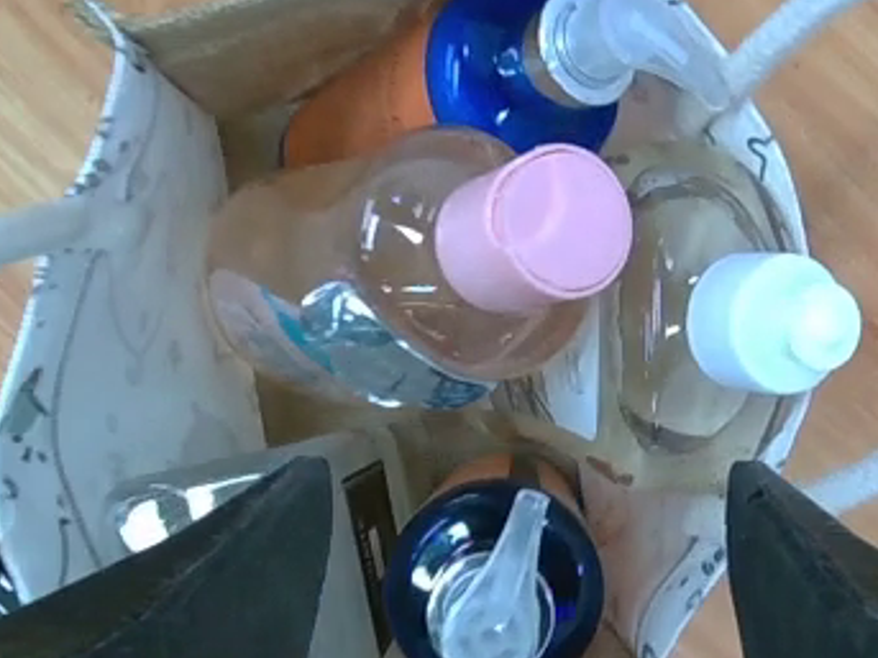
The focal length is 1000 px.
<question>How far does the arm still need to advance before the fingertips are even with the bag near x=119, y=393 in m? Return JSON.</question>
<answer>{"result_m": 0.082}</answer>
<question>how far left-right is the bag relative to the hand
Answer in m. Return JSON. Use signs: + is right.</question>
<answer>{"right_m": -0.114}</answer>
